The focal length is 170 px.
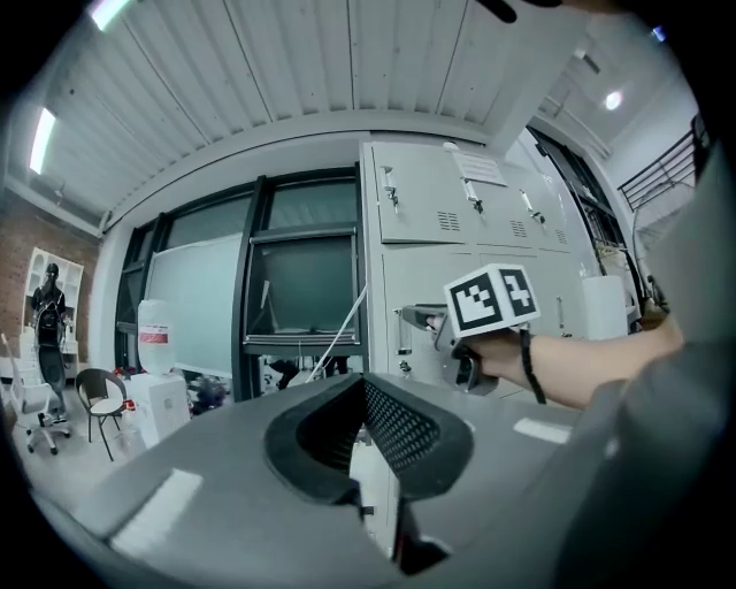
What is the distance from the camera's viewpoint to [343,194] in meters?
1.48

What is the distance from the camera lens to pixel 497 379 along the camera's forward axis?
19.9cm

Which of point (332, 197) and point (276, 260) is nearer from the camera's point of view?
point (276, 260)

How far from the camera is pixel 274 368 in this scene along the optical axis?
123.9cm

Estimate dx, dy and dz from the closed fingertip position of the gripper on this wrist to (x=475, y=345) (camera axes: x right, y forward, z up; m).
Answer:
(0.125, 0.078, -0.011)

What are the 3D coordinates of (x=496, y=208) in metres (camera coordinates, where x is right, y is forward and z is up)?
(0.455, 0.492, 0.297)

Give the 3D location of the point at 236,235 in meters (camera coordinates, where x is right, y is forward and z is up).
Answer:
(-1.222, 1.357, 0.542)

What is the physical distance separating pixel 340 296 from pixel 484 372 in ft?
3.77

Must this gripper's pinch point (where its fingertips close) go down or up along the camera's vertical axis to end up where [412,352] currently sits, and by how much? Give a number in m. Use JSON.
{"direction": "down", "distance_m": 0.093}

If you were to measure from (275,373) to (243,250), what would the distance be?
3.354 feet

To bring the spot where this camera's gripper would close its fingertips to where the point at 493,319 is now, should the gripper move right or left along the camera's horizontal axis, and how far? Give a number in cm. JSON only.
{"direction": "right", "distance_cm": 11.8}

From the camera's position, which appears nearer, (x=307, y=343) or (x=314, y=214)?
(x=307, y=343)

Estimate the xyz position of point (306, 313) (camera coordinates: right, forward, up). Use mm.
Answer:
(-459, 1272, -155)

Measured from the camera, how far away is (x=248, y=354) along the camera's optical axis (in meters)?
1.14

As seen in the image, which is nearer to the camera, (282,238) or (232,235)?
(282,238)

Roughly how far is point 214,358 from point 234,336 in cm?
40.1

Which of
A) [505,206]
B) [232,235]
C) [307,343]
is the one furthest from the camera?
[232,235]

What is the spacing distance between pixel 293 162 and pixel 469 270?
1701mm

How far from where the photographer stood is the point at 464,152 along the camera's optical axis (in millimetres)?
546

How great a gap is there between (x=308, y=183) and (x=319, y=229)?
0.71 m

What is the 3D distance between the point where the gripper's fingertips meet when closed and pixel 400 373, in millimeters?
328

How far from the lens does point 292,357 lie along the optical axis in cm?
122.2

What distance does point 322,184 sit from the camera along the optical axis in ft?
4.93

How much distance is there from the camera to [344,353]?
3.608 feet

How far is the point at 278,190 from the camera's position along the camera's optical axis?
59.55 inches

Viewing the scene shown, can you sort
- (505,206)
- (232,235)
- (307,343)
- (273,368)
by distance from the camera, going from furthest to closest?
(232,235) → (273,368) → (307,343) → (505,206)

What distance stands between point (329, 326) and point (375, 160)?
1067mm
